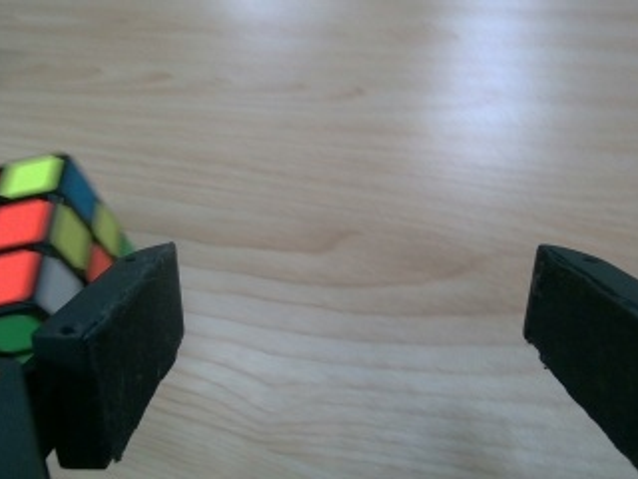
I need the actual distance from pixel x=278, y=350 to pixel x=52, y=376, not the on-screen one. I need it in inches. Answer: Roughly 3.6 in in a straight line.
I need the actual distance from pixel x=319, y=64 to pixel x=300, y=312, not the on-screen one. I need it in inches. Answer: Roughly 6.4 in in a straight line.
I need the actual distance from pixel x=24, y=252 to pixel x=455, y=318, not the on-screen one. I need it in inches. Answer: Roughly 5.1 in in a straight line.
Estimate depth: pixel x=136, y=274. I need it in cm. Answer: I'd estimate 7.7 cm.
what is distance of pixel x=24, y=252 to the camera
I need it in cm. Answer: It's roughly 10.9 cm from the lens.
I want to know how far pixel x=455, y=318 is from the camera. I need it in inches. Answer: Its depth is about 5.8 in.
